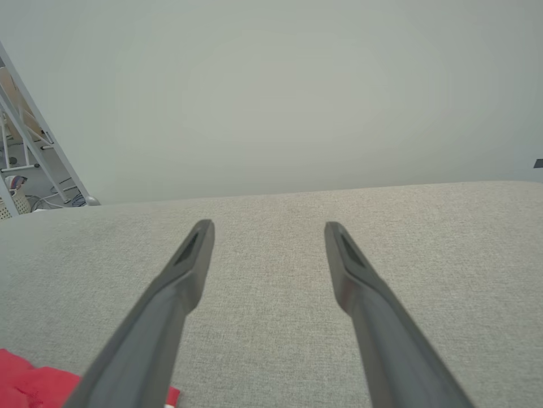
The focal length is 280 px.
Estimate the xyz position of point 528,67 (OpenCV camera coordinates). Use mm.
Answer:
(426, -226, 457)

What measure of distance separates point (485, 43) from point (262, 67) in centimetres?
37.1

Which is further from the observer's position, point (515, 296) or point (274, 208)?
point (274, 208)

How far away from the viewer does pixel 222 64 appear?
0.534m

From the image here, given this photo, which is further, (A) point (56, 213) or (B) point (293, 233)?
(A) point (56, 213)

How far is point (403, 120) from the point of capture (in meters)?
0.541

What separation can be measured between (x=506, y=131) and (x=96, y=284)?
0.719 metres

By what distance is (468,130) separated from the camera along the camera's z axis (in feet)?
1.752

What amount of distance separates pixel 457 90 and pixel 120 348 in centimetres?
61.2

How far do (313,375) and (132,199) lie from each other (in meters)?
0.759

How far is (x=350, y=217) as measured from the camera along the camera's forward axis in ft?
1.226

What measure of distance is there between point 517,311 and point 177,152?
660 mm

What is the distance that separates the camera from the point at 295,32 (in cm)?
48.0

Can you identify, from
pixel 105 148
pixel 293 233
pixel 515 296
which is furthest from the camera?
pixel 105 148

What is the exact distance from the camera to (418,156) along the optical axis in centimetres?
57.6

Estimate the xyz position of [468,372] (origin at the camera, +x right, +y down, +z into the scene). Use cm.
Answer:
(14.3, 12.2, 20.2)

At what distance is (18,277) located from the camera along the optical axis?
36.3 centimetres

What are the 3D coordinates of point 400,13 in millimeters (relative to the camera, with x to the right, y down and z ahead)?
(206, -304, 443)

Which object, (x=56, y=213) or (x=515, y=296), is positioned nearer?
(x=515, y=296)

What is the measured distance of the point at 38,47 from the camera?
58.7 centimetres

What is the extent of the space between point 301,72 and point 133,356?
54.4cm

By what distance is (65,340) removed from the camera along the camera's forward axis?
0.269m

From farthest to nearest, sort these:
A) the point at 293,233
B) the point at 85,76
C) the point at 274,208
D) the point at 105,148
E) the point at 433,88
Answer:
the point at 105,148, the point at 85,76, the point at 433,88, the point at 274,208, the point at 293,233
